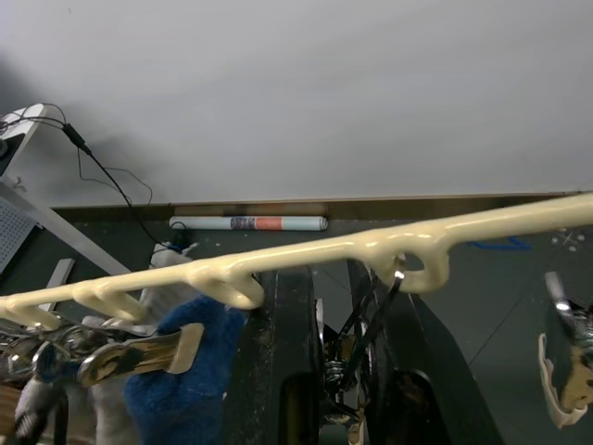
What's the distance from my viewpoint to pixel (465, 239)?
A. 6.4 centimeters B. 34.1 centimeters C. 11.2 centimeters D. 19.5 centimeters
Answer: A
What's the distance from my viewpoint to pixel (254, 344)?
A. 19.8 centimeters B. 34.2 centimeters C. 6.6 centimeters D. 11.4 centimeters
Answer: C
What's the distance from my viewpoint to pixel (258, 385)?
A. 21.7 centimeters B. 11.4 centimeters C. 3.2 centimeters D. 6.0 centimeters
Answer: D
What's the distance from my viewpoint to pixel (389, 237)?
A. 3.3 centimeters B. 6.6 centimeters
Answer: B
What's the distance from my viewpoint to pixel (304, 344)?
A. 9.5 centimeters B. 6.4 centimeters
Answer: B
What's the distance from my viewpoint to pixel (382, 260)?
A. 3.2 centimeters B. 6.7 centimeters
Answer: B
